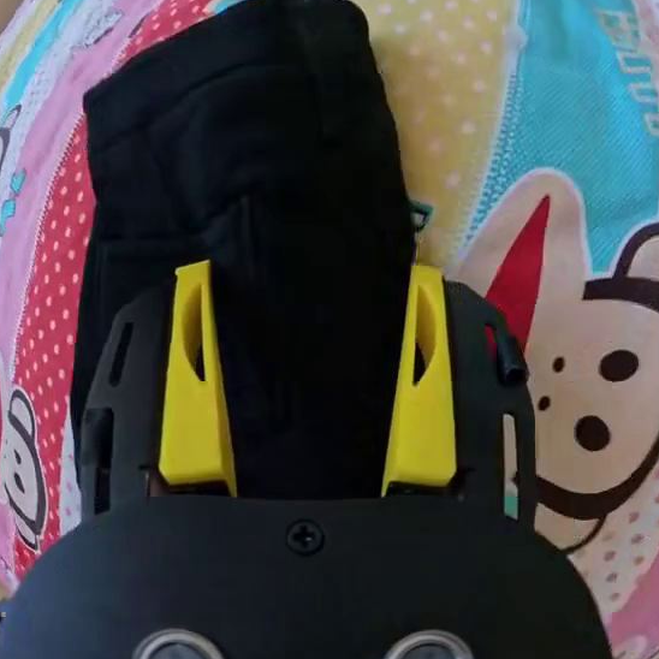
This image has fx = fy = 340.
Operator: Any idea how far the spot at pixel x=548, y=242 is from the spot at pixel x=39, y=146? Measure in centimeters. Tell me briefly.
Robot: It's about 41.3 centimeters.
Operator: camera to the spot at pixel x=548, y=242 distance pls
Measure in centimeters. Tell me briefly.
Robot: The camera is 13.7 centimeters from the spot at pixel x=548, y=242.
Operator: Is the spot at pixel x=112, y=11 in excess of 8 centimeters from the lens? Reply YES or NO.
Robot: YES
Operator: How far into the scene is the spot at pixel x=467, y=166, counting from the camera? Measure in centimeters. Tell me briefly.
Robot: Around 14.3 centimeters.
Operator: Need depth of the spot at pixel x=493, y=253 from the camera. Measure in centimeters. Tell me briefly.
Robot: Close to 14.4 centimeters.
